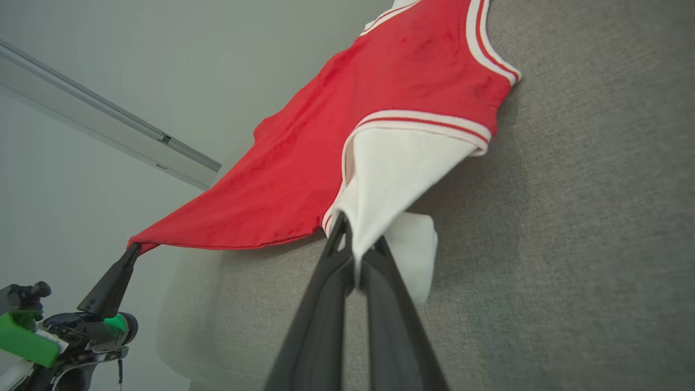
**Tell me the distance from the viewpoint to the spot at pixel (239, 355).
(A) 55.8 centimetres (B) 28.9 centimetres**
B

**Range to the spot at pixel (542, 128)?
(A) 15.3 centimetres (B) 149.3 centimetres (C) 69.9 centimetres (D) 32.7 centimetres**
A

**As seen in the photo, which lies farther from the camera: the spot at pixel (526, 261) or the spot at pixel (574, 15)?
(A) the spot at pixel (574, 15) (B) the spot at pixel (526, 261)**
A

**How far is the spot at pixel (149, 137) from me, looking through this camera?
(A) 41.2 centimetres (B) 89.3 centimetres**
B

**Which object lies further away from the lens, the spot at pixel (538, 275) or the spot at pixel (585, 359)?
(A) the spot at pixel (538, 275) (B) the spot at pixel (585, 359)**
A

